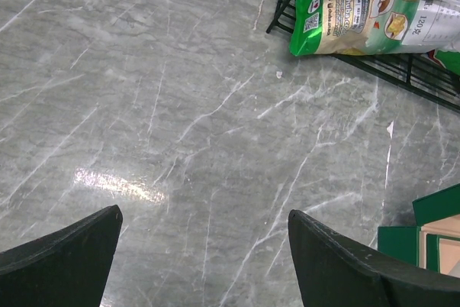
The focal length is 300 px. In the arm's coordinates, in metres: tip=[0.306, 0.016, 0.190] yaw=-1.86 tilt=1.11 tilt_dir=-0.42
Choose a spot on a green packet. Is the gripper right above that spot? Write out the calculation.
Green packet: pixel (335, 24)
Where the gripper would land: (166, 229)
Gap right in the image ≈ 0.161 m
Gap up in the image ≈ 0.220 m
Image right, in the arm's axes = (cos(yaw), sin(yaw)) = (cos(-1.86), sin(-1.86)) = (-0.285, -0.958)
Image up, in the arm's axes = (-sin(yaw), cos(yaw)) = (0.958, -0.285)
Move = gap right · image right + gap up · image up = 0.161 · (-0.285, -0.958) + 0.220 · (0.958, -0.285) = (0.165, -0.217) m
New position = tip + move = (0.306, 0.016) + (0.165, -0.217) = (0.471, -0.201) m
Distance to move = √(0.165² + (-0.217)²) = 0.273 m
Lined up (within 0.02 m)? 0.273 ≥ 0.02, so no
